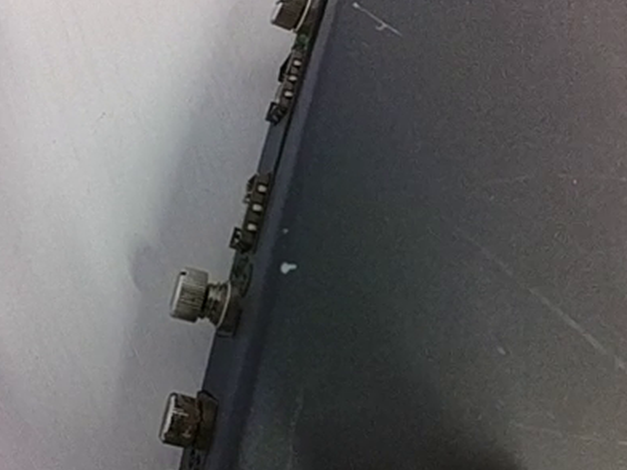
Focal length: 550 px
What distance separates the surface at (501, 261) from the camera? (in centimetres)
The camera is 10 cm from the surface at (501, 261).
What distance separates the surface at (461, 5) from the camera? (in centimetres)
The camera is 11 cm from the surface at (461, 5).
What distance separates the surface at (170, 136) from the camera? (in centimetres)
The camera is 13 cm from the surface at (170, 136).
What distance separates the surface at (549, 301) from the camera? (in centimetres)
The camera is 10 cm from the surface at (549, 301).
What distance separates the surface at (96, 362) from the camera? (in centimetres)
The camera is 11 cm from the surface at (96, 362).
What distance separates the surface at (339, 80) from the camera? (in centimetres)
The camera is 9 cm from the surface at (339, 80).
